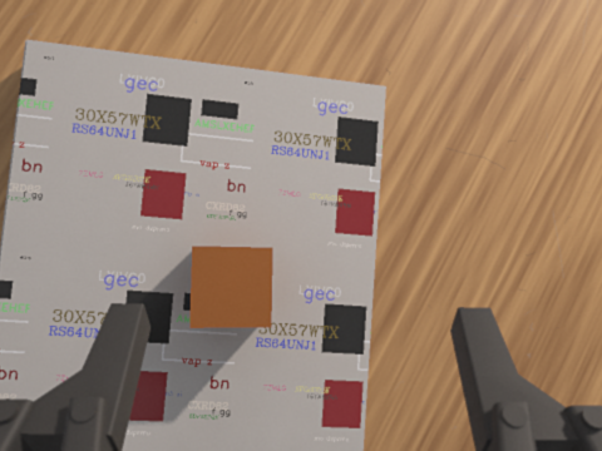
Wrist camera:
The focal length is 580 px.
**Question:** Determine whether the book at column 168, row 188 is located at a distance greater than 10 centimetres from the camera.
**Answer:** yes

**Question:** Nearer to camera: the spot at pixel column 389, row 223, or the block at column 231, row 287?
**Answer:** the block at column 231, row 287

